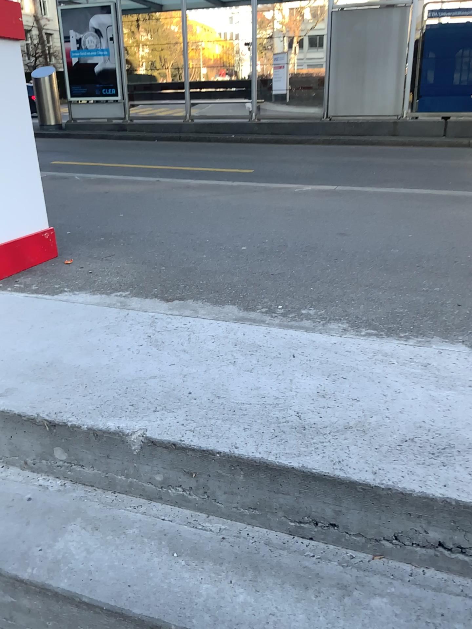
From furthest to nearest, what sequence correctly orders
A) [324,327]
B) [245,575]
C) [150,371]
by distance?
[324,327]
[150,371]
[245,575]

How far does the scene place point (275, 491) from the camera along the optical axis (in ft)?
3.63

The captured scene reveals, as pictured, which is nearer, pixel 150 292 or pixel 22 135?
pixel 150 292

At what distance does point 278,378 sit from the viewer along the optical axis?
4.57 feet

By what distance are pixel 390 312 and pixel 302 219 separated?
1.54 m

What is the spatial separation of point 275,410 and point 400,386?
35 cm

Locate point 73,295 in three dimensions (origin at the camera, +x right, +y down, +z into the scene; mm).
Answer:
(-626, -50, 2031)

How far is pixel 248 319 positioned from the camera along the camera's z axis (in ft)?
5.83

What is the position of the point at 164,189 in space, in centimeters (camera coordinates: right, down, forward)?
(-58, -98, 433)

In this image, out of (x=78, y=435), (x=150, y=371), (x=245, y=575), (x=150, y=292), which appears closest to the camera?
(x=245, y=575)

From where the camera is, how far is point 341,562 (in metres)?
1.04

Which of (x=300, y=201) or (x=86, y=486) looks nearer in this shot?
(x=86, y=486)

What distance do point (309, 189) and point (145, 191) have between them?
134 cm

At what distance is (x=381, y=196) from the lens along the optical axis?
3930 millimetres

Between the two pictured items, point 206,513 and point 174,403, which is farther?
point 174,403

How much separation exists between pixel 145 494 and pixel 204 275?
1.17 metres

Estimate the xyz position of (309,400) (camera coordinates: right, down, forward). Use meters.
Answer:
(0.18, 0.23, 1.29)

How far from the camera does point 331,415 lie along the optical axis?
1.23 metres

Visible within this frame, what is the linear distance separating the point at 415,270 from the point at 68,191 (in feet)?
9.84

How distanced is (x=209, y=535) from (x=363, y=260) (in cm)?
163

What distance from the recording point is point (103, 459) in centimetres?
125

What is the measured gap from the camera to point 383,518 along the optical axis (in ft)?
3.40

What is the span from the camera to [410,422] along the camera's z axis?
1.20 metres
